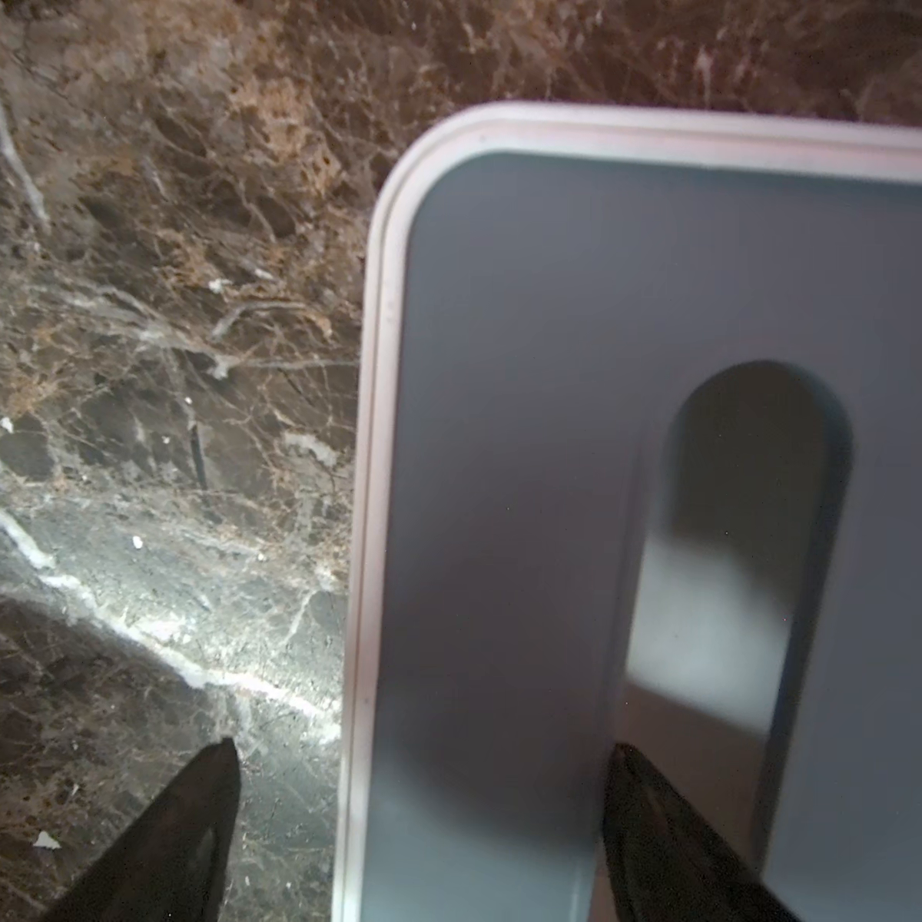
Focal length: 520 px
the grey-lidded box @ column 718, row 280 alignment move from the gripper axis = 4.4 centimetres right, then 7.8 centimetres up
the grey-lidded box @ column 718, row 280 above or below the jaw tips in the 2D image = above
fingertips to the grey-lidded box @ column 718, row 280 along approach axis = 1.8 centimetres
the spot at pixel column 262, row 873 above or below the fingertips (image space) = below
